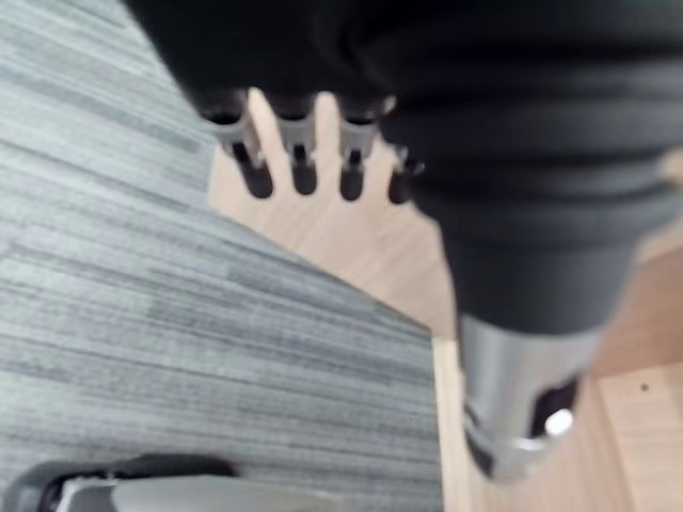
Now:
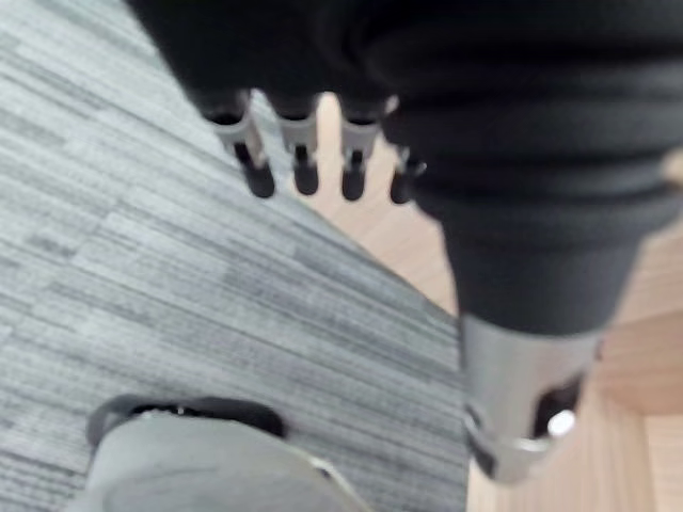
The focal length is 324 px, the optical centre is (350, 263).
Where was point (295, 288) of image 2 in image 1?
[233, 311]
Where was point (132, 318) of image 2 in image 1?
[41, 376]
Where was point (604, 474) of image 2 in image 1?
[568, 441]
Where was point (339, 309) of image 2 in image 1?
[286, 326]
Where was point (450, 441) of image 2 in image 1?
[420, 439]
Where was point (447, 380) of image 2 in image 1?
[408, 377]
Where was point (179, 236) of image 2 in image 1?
[89, 274]
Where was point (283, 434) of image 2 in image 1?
[238, 473]
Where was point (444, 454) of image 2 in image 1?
[414, 454]
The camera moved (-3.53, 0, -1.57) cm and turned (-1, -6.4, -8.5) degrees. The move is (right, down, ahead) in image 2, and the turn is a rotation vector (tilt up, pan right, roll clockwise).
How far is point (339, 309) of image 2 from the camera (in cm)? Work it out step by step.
Match in image 1: (286, 326)
Lens distortion: small
Without the rotation = (286, 326) rotated by (1, 6.4, 8.5) degrees = (315, 312)
Disparity in x = 315 - 339 = -24 px
Pixels from centre = 315 - 350 = -35 px
Depth = (focal length · move right - pixels from centre · move ahead) / disparity = (324 · (-3.53) - (-35) · (-1.57)) / (-24) = (-1143.72 - 54.95) / (-24) = -1198.67 / (-24) = 49.9 cm
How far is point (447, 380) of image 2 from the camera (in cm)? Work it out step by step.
Match in image 1: (408, 377)
Lens distortion: small
Without the rotation = (408, 377) rotated by (1, 6.4, 8.5) degrees = (428, 383)
Disparity in x = 428 - 447 = -19 px
Pixels from centre = 428 - 350 = 78 px
Depth = (focal length · move right - pixels from centre · move ahead) / disparity = (324 · (-3.53) - 78 · (-1.57)) / (-19) = (-1143.72 - (-122.46)) / (-19) = -1021.26 / (-19) = 53.8 cm
